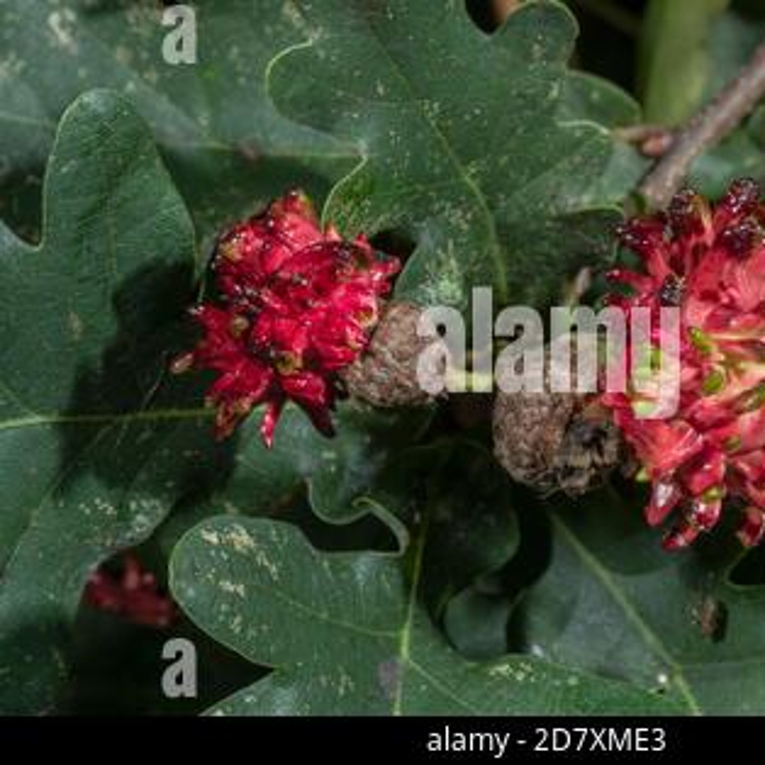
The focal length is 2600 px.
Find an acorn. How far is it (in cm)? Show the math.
Position in the image: (556, 439)
Endpoints: (493, 417), (622, 461)
Size in pixels = sqrt((622 - 493)^2 + (461 - 417)^2) = 136 px
Real size: about 1.5 cm
Depth = focal length * real size / size in pixels = 2600 * 1.5 / 136 = 28.7 cm
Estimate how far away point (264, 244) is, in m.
0.29
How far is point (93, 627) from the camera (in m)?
0.37
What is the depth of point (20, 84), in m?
0.33
